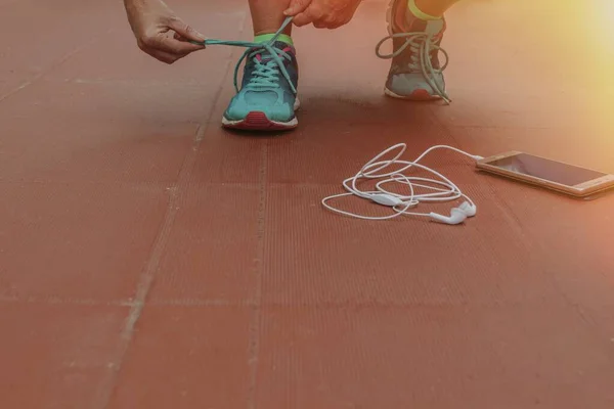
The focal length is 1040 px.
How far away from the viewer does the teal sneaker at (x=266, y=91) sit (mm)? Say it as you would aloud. one thousand three hundred forty millimetres
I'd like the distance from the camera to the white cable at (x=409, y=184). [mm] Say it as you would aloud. one thousand one hundred thirty-nine millimetres
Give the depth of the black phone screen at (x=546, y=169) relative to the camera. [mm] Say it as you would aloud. one thousand one hundred ninety-one millimetres
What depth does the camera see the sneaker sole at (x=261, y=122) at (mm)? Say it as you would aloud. one thousand three hundred seven millimetres
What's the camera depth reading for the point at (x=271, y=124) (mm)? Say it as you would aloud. one thousand three hundred thirteen millimetres
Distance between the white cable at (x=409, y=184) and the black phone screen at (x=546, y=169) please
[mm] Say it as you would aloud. one hundred seventy-two millimetres
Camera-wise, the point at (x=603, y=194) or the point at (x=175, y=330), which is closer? the point at (x=175, y=330)
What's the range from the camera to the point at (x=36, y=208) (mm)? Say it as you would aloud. one thousand seventy-eight millimetres
